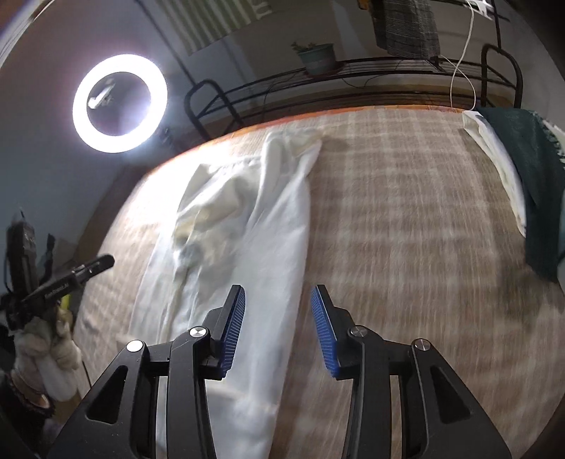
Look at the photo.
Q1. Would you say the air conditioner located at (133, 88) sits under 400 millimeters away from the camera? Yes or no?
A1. I don't see the air conditioner anywhere in the frame.

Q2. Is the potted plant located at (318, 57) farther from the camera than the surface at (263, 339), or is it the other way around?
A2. The potted plant located at (318, 57).

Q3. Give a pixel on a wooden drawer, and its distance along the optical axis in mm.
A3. I don't see any wooden drawer in this image.

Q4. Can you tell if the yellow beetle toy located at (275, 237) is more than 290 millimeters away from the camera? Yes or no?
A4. I'd need a view that shows the yellow beetle toy, and this one doesn't.

